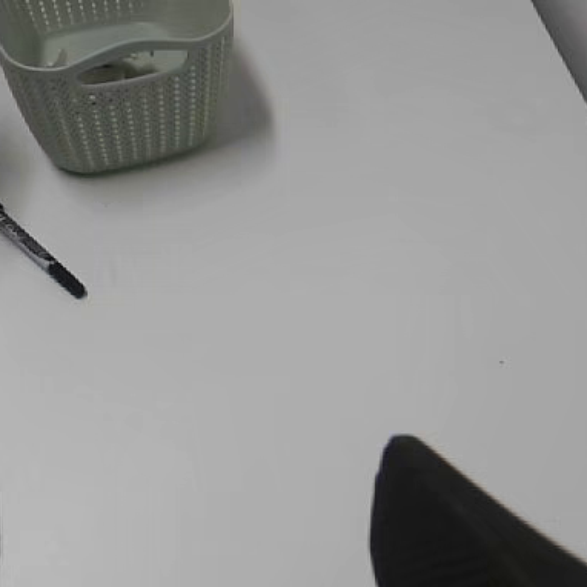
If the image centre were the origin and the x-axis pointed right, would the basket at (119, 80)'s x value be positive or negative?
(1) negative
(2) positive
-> 1
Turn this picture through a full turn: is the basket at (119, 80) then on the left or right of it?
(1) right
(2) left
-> 2
